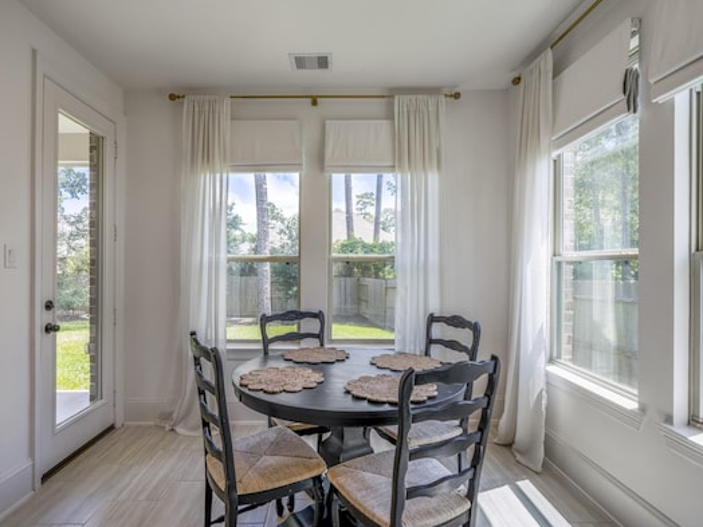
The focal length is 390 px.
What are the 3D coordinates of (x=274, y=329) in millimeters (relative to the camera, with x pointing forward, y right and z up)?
(3335, -675, -568)

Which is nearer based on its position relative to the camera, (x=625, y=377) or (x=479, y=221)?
(x=625, y=377)

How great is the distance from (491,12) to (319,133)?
4.94 ft

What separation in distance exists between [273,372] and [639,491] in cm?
189

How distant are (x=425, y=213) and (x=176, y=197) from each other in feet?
6.89

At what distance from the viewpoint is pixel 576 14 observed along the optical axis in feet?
7.80

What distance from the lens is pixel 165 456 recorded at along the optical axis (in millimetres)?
2702

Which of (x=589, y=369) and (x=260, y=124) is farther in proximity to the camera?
(x=260, y=124)

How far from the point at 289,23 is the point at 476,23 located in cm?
115

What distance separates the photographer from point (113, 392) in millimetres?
3098

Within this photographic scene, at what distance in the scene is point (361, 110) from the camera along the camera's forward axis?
3286 millimetres

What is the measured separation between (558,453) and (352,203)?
7.65ft

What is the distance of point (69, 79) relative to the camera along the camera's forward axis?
2.53m

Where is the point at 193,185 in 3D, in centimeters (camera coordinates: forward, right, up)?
(312, -130, 64)

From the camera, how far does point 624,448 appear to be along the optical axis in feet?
6.82

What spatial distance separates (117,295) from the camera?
312 centimetres

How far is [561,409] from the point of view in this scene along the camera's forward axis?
2.59 meters

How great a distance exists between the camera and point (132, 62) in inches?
109

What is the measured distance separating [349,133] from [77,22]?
195cm

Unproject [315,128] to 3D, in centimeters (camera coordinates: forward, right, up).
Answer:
(328, -31, 115)

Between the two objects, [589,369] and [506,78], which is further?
[506,78]

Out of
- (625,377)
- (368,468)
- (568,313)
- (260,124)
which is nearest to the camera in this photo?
(368,468)

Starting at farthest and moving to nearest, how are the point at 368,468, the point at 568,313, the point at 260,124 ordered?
1. the point at 260,124
2. the point at 568,313
3. the point at 368,468
